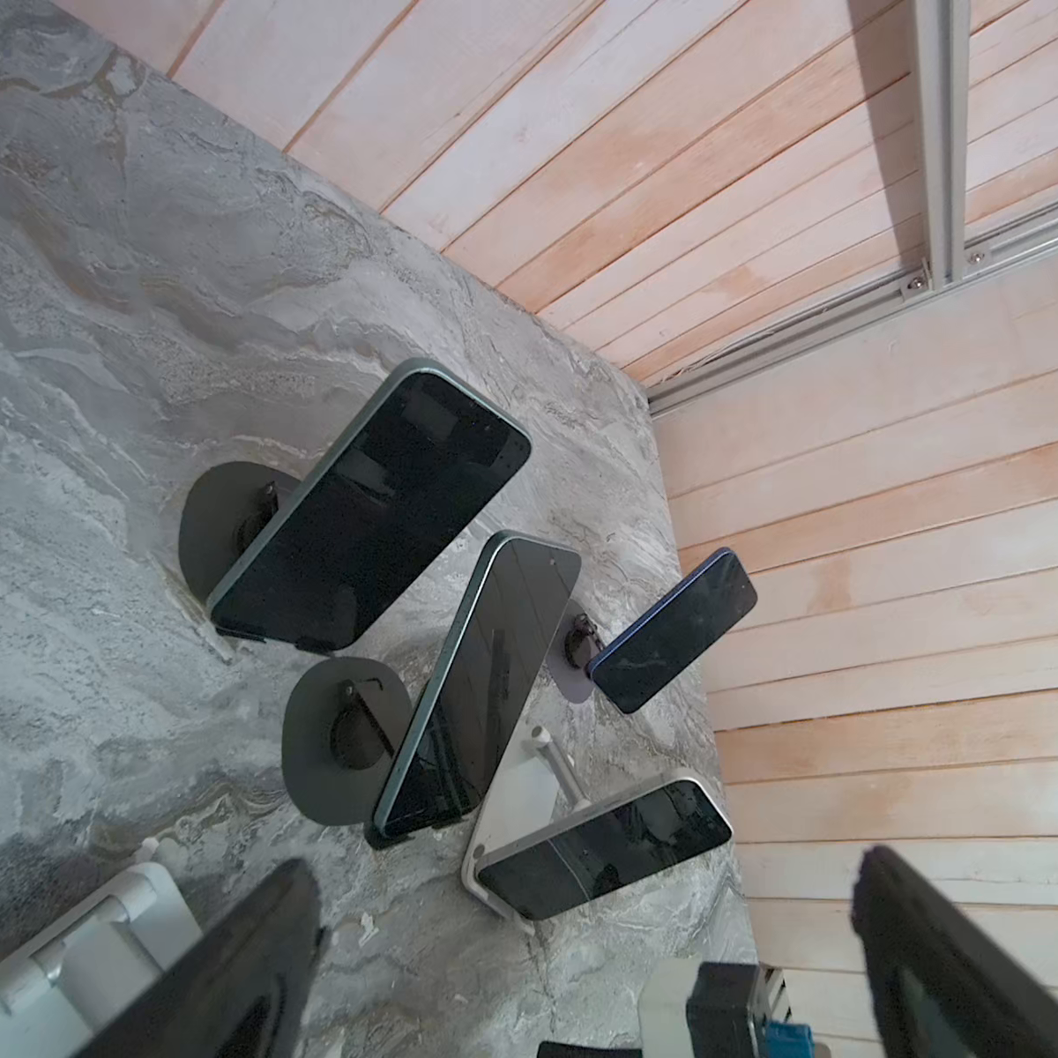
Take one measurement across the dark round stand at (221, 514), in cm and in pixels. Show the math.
True size ≈ 6.5 cm
Edges: (180, 566), (262, 464)
Size in the image = √((262 - 180)² + (566 - 464)²) = 131 px
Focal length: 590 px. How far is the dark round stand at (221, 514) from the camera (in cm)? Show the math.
Distance = focal length · true size / size in the image = 590 · 6.5 / 131 = 29.3 cm
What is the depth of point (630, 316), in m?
0.69
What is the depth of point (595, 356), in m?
0.71
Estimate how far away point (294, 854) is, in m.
0.29
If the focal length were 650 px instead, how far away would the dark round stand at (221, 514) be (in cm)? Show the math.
Distance = focal length · true size / size in the image = 650 · 6.5 / 131 = 32.3 cm
